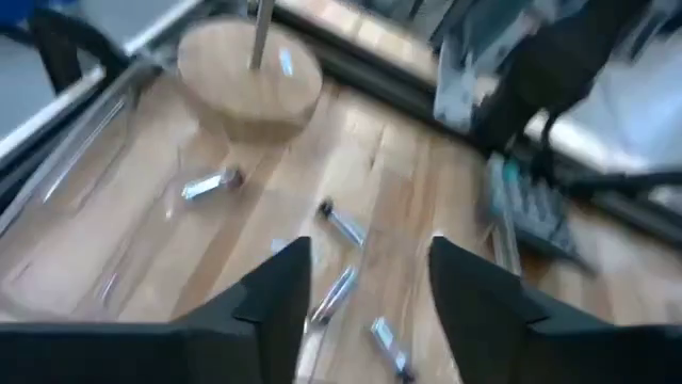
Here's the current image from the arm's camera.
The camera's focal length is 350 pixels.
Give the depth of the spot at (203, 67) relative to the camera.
About 31.8 cm.
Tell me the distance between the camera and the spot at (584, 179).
About 44.7 cm.
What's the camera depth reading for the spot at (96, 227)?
About 24.1 cm.
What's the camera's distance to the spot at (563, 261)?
About 39.2 cm.
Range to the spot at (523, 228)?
About 35.4 cm.
